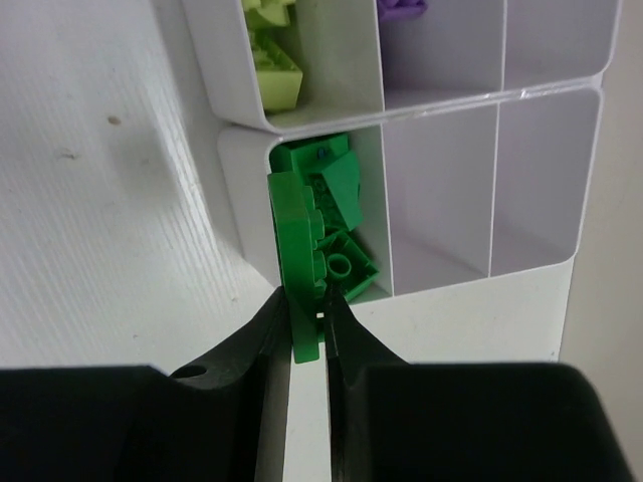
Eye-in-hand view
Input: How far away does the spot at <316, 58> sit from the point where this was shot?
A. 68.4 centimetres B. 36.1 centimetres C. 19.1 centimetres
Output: C
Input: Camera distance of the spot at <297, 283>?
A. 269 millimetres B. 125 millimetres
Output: B
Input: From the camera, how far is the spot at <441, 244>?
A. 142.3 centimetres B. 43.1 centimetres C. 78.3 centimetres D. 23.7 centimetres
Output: D
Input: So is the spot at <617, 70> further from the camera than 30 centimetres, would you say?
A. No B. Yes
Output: B
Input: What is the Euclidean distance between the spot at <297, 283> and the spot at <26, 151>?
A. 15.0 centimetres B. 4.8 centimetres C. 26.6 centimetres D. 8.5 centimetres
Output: A
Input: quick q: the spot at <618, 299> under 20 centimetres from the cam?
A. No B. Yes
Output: A
